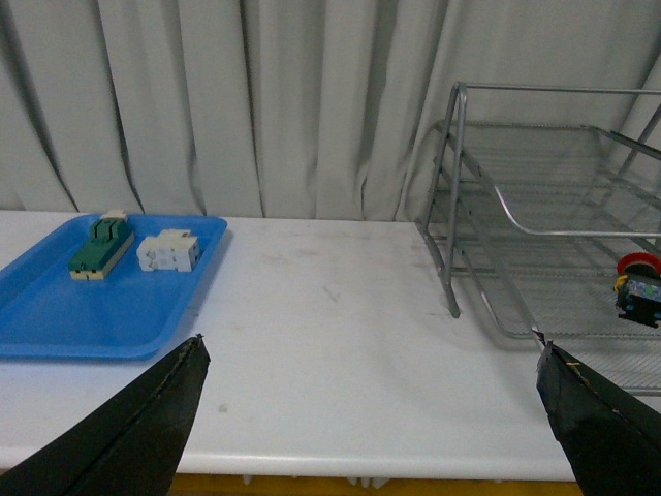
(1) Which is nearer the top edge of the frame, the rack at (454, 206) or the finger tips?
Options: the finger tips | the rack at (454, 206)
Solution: the rack at (454, 206)
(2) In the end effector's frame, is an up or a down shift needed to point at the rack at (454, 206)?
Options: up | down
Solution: down
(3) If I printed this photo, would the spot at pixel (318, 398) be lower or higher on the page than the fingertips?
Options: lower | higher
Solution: lower
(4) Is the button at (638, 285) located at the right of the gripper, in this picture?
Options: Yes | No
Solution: Yes
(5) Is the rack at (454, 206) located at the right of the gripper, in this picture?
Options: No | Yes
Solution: Yes
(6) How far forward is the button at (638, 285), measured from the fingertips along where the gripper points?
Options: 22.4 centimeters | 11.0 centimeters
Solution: 22.4 centimeters
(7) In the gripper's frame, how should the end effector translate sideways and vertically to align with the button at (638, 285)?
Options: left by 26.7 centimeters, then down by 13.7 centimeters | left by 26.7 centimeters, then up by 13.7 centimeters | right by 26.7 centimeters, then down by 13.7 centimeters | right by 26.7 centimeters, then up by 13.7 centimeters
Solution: right by 26.7 centimeters, then down by 13.7 centimeters
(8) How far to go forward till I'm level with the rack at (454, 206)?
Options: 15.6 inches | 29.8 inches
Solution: 15.6 inches
